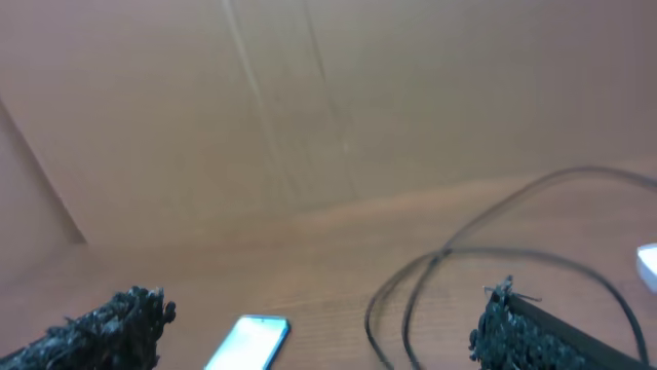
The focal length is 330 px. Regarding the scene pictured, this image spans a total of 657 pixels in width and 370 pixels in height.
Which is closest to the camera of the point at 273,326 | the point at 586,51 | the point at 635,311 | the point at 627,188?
the point at 635,311

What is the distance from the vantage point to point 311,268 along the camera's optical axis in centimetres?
48.6

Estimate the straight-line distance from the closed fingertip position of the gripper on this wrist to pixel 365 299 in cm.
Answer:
31.9

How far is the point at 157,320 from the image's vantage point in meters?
0.09

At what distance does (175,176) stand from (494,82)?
66.6 cm

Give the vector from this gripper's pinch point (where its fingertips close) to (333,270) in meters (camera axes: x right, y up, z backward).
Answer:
(0.011, -0.087, -0.370)

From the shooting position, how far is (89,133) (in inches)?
30.55

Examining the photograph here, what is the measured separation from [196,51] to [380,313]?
1.829 feet

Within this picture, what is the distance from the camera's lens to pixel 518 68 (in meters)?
0.49

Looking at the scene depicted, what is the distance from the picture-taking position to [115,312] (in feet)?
0.24

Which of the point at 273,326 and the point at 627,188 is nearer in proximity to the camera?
the point at 273,326

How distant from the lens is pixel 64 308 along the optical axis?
1.998 ft

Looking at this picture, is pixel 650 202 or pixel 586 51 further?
pixel 586 51

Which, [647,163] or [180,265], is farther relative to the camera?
[180,265]

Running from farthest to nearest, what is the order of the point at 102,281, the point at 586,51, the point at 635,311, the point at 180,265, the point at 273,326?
the point at 102,281 > the point at 180,265 > the point at 586,51 > the point at 273,326 > the point at 635,311

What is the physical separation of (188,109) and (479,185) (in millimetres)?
574

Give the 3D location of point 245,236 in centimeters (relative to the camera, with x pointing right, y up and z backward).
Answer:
(-15.7, -10.5, -65.5)

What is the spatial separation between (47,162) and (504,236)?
105.2 cm

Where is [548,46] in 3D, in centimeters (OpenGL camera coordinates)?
(31.9, 19.5, -47.1)

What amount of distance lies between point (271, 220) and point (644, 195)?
1.913 ft

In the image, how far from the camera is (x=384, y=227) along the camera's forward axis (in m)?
0.53

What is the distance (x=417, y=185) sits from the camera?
609 millimetres

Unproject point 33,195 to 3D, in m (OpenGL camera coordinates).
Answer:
(-0.799, -0.033, -0.902)

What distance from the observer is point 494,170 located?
56.1 centimetres

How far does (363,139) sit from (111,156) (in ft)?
2.00

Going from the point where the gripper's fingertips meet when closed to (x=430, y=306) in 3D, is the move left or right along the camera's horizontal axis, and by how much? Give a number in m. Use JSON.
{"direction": "right", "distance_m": 0.112}

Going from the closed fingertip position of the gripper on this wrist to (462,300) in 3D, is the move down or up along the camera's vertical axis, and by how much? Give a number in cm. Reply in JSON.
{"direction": "down", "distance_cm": 8.8}
